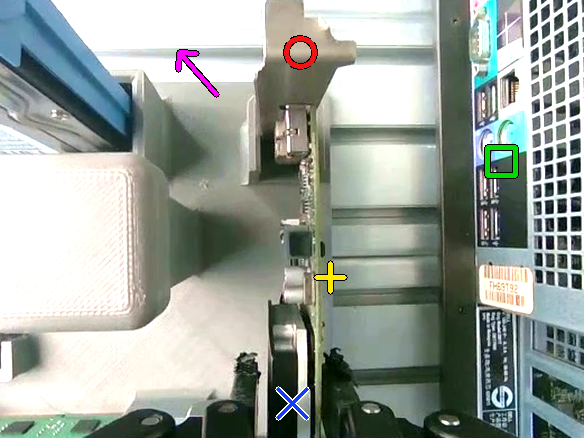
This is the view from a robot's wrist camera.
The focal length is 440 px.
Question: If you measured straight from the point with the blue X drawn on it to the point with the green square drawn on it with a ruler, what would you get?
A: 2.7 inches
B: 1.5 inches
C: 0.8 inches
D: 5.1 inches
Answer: D: 5.1 inches

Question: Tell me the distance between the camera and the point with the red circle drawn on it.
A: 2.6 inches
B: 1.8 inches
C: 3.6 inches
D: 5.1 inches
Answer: C: 3.6 inches

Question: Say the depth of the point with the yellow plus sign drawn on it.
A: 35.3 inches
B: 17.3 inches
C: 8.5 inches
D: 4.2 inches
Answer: C: 8.5 inches

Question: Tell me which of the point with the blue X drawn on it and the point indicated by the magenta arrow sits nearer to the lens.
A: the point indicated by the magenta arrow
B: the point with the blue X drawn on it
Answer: B: the point with the blue X drawn on it

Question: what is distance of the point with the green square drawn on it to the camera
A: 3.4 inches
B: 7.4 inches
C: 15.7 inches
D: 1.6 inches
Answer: B: 7.4 inches

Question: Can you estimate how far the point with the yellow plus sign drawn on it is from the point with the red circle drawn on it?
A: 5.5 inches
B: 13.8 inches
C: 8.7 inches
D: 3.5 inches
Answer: A: 5.5 inches

